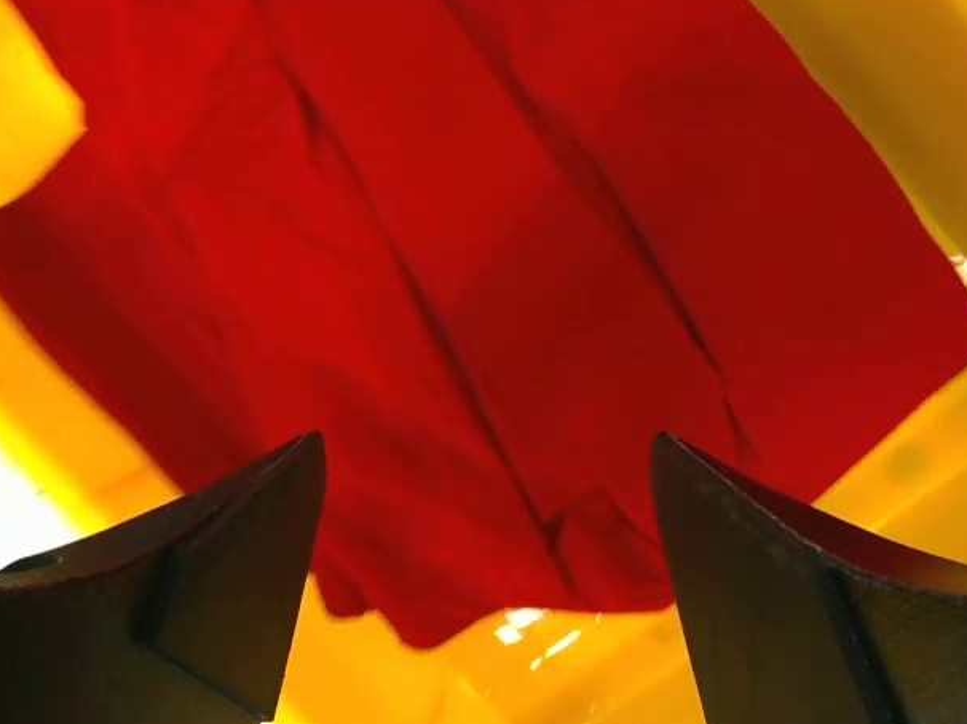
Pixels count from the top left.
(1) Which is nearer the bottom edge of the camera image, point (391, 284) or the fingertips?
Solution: the fingertips
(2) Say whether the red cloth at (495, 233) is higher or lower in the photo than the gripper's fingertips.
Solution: higher
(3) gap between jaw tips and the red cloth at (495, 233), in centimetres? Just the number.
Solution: 8.2
